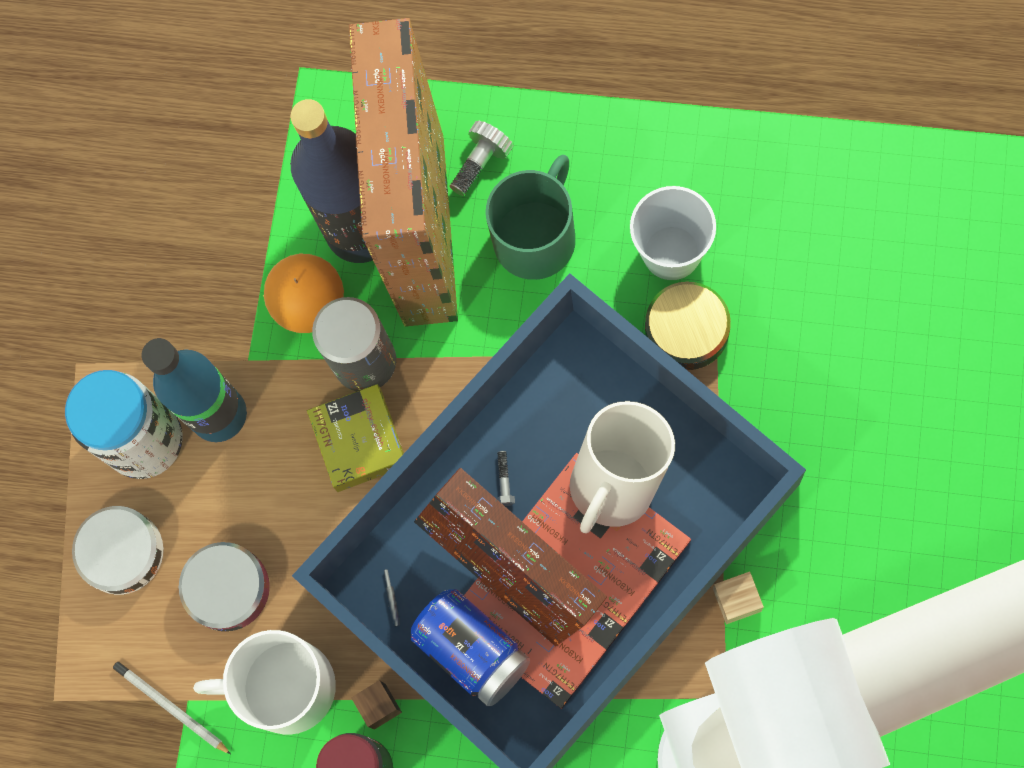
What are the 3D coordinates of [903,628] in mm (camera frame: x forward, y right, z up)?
(1189, 262, -164)

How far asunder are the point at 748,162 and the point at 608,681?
56.5 centimetres

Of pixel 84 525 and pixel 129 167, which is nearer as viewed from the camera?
pixel 84 525

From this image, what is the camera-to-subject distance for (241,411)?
5.878ft

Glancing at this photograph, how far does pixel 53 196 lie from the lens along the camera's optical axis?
2.82 metres

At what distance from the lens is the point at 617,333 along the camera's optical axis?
5.744ft

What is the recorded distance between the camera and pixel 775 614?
1725 millimetres

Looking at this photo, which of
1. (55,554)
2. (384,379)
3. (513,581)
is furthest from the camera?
(55,554)

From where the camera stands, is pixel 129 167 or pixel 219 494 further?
pixel 129 167

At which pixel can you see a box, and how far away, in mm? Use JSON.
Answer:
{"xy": [356, 437], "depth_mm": 1770}

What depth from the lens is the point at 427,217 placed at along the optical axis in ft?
5.21

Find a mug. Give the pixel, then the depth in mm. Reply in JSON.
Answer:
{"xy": [276, 683], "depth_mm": 1740}

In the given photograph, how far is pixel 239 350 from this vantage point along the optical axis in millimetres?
2738

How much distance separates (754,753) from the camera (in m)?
1.14

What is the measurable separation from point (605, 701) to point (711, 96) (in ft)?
4.49

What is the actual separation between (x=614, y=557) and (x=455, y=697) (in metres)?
0.21

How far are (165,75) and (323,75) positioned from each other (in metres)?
1.04

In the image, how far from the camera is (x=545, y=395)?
179.3 cm

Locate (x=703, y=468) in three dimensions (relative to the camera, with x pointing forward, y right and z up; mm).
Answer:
(1763, 190, -84)
